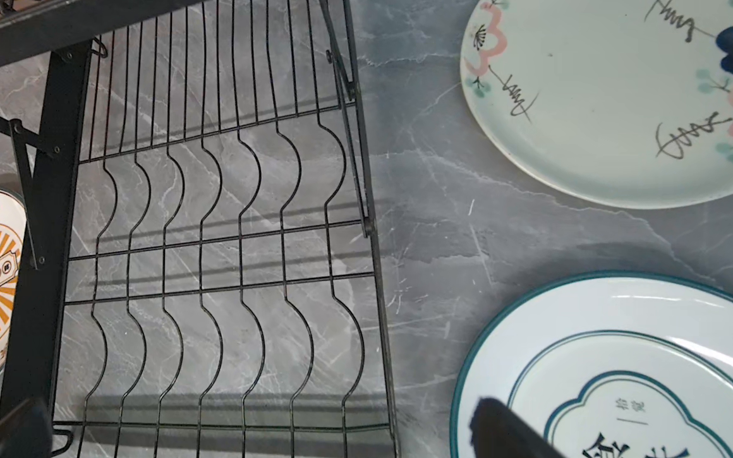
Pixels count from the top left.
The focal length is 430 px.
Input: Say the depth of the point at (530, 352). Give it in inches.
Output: 12.5
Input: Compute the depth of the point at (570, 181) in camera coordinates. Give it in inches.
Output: 12.6
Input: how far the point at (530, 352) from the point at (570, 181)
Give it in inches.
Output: 4.2
